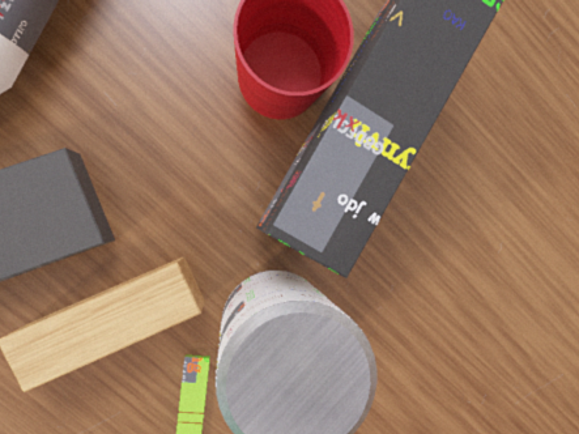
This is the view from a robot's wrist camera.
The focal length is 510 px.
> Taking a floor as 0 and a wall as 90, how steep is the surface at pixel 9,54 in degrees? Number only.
77
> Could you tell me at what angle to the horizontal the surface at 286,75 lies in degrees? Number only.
0
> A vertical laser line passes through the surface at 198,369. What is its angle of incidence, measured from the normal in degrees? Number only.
0
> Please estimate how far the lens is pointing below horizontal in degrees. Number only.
84
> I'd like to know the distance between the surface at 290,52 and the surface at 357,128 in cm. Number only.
12.0
